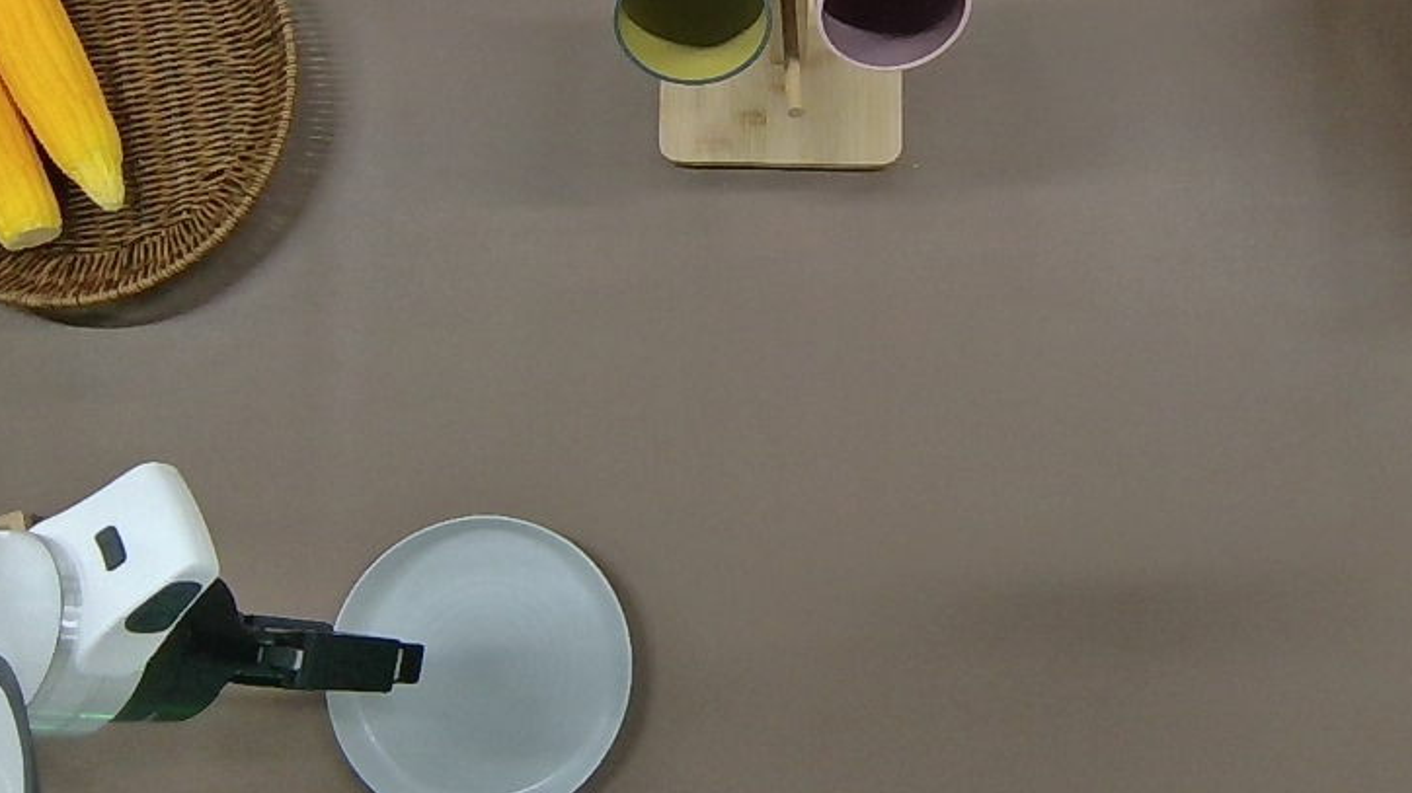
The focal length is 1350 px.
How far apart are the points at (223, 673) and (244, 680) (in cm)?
3.7
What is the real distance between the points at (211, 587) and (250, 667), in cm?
4.4
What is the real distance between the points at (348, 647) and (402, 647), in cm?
6.6
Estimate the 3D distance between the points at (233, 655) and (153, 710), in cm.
4.0
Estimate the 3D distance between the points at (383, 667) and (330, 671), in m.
0.03
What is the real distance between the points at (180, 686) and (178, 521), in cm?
9.3
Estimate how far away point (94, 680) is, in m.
0.59
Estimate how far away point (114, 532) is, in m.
0.60
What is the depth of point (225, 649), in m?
0.65
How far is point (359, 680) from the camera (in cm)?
68.1
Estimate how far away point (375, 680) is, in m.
0.69
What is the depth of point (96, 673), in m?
0.58
